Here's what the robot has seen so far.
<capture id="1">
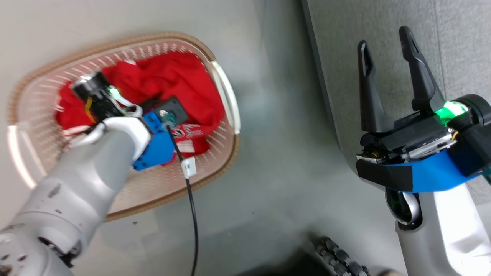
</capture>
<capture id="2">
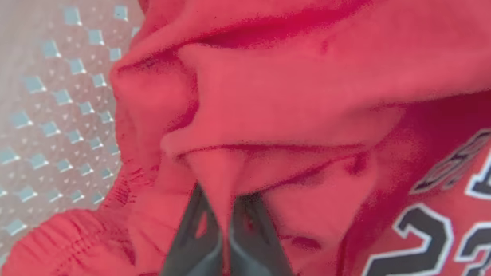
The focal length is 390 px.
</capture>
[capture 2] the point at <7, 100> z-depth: 126 millimetres
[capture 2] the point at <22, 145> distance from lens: 138 millimetres
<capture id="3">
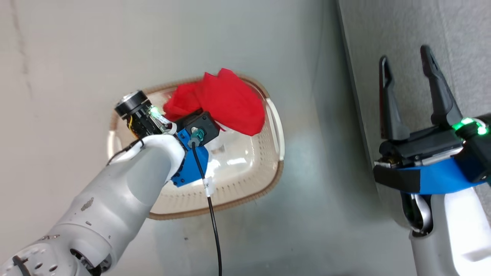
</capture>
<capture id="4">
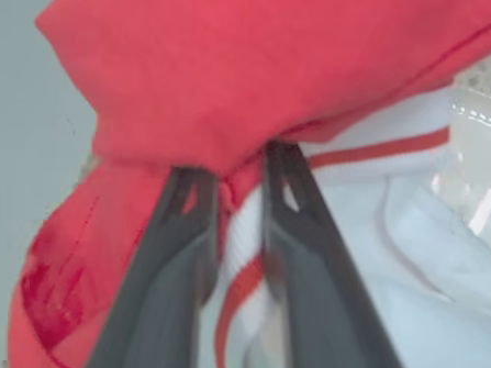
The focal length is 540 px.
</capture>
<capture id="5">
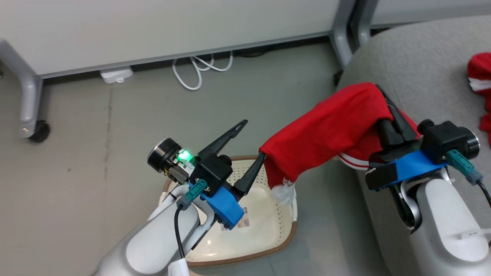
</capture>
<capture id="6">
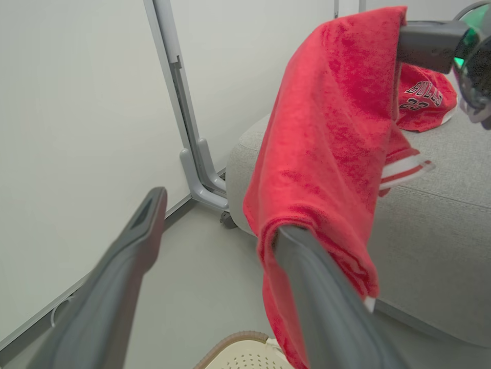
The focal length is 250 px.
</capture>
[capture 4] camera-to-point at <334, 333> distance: 66 millimetres
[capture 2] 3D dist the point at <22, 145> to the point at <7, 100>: 19 millimetres
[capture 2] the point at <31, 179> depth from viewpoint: 147 millimetres
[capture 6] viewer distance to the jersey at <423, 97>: 390 millimetres
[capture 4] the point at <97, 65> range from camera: 105 millimetres
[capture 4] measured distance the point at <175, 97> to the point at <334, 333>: 47 millimetres
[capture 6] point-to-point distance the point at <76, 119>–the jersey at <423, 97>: 644 millimetres
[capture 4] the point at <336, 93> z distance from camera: 82 millimetres
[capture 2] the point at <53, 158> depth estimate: 155 millimetres
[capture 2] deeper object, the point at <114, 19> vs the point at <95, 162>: the point at <95, 162>
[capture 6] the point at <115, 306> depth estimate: 60 millimetres
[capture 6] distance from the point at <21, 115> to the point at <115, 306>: 556 millimetres
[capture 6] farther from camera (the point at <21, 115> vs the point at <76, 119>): the point at <76, 119>
